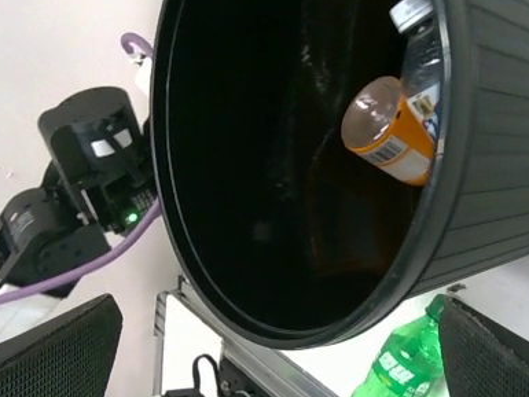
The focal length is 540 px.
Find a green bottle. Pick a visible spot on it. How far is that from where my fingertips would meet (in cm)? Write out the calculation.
Where the fingertips would meet: at (278, 303), depth ≈ 14.9 cm
Green bottle: at (406, 371), depth ≈ 49.1 cm
Forward = object depth - fingertip depth = 49.1 - 14.9 = 34.2 cm
Right of the fingertips ≈ 10.2 cm
Down from the fingertips ≈ 10.1 cm
Distance = √(forward² + right² + down²) = √(34.2² + 10.2² + 10.1²) = 37.1 cm
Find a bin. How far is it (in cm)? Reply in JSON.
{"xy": [268, 48], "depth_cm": 37.2}
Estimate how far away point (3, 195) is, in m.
0.78
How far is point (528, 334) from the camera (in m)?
0.45
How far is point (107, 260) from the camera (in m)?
0.44
